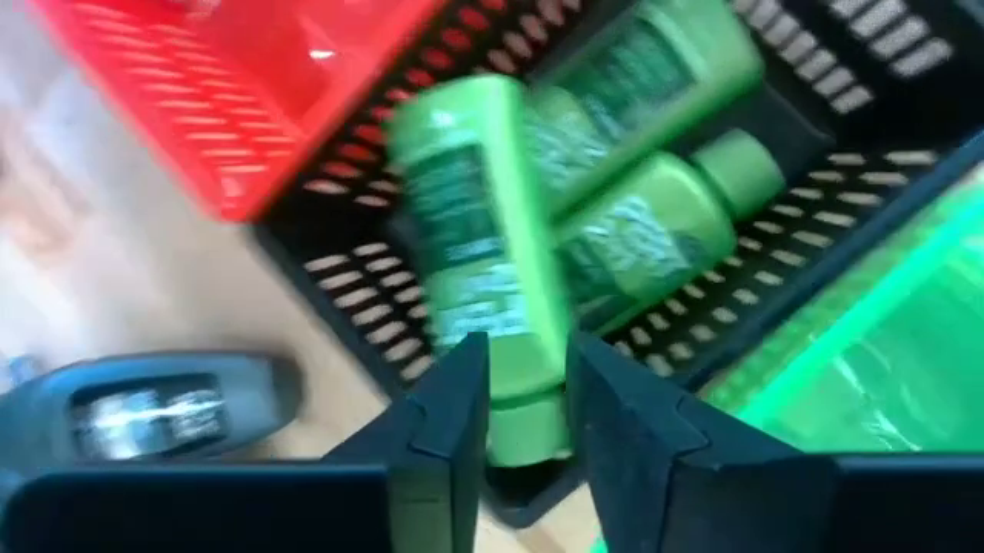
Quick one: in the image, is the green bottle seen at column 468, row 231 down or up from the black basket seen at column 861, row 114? Down
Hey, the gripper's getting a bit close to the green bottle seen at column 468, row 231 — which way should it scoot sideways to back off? Right
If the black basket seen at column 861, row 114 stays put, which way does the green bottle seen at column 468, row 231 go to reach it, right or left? Right
